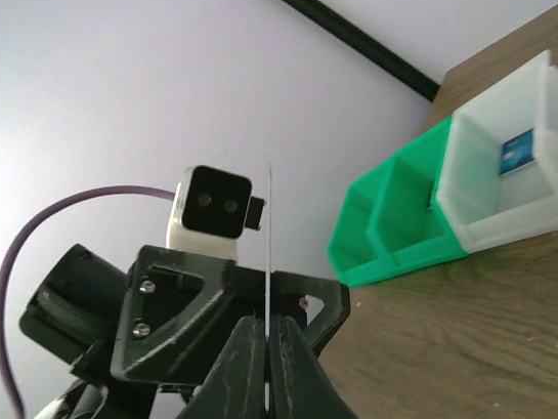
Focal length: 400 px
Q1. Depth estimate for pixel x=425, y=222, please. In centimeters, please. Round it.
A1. 58

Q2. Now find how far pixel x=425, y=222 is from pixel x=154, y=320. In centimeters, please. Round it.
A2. 47

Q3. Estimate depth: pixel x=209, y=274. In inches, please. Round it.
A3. 7

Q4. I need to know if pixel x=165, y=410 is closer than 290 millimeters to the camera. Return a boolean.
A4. false

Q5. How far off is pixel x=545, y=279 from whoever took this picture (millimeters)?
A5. 371

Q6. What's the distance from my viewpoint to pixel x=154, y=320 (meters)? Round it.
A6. 0.20

